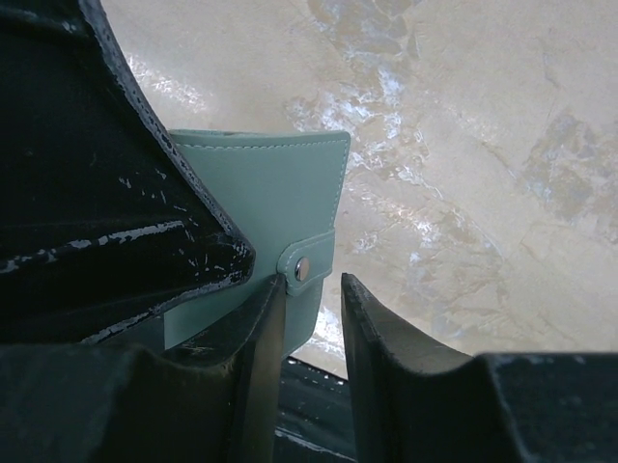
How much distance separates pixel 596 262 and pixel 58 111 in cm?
41.8

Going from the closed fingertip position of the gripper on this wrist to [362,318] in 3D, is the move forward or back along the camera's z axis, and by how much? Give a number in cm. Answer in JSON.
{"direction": "back", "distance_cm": 5.1}

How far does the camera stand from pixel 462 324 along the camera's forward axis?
1.116 ft

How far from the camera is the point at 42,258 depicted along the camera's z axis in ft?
0.230

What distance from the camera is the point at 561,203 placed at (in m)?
0.336

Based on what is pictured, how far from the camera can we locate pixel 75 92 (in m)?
0.070

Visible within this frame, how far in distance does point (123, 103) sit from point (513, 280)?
34.9cm

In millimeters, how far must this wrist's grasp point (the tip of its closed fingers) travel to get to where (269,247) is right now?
22

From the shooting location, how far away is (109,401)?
0.031 m

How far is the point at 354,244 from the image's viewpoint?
0.319 metres

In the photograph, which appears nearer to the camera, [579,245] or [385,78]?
[385,78]

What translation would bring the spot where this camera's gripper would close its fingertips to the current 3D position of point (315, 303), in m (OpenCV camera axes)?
(0.001, 0.015, 0.040)

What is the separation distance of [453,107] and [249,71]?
16.8 cm

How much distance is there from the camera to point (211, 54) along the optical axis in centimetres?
28.7

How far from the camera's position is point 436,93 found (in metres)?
0.311

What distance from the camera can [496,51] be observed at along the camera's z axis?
1.024 ft

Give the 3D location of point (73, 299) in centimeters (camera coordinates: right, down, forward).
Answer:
(-5.3, 1.3, 8.1)

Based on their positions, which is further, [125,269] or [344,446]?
[344,446]

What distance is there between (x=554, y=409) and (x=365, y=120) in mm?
298

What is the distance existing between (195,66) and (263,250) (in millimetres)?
206

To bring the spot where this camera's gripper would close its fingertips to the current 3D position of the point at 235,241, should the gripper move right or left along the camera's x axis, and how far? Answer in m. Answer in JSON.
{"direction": "left", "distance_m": 0.024}

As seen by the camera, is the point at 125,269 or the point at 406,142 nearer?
the point at 125,269

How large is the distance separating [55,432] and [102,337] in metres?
0.061

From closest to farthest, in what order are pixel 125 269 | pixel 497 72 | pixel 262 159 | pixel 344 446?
pixel 125 269 → pixel 262 159 → pixel 497 72 → pixel 344 446

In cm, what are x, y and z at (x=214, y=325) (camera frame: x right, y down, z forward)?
(-2.5, 2.2, 9.2)

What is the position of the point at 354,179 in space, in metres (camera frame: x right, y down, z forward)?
(0.031, -0.047, 0.312)

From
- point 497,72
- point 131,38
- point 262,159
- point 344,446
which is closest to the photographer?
point 262,159
